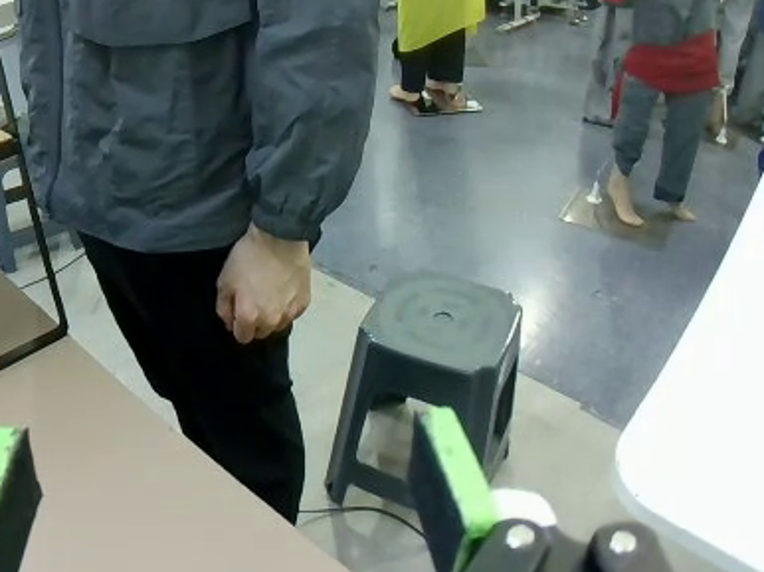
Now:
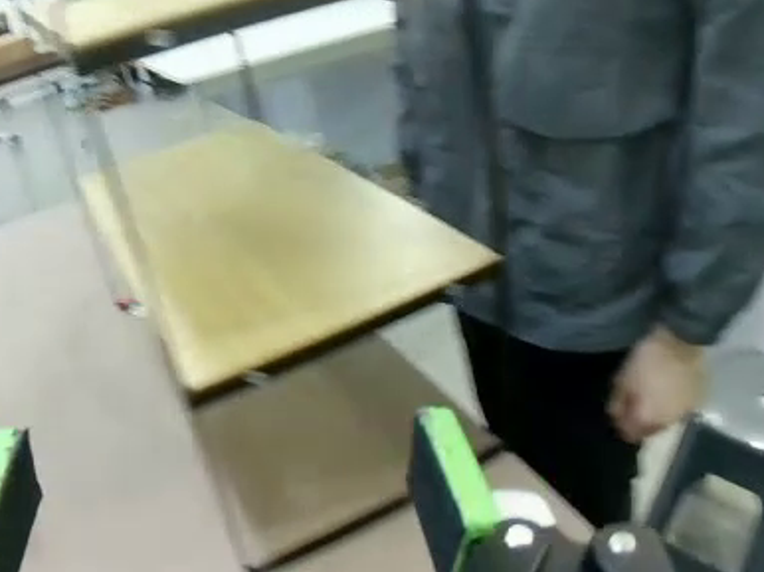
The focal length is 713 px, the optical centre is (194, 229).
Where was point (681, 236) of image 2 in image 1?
[256, 134]
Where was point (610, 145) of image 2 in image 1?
[177, 51]
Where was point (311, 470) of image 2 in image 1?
out of view
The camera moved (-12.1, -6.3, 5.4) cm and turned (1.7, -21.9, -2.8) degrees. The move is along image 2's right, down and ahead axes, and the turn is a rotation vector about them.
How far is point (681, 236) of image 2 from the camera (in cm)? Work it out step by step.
Match in image 1: (256, 134)
Lens distortion: too large to triangulate
Estimated depth ≈ 49.8 cm
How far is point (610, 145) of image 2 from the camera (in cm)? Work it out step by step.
Match in image 1: (177, 51)
Lens distortion: too large to triangulate
Estimated depth ≈ 50.8 cm
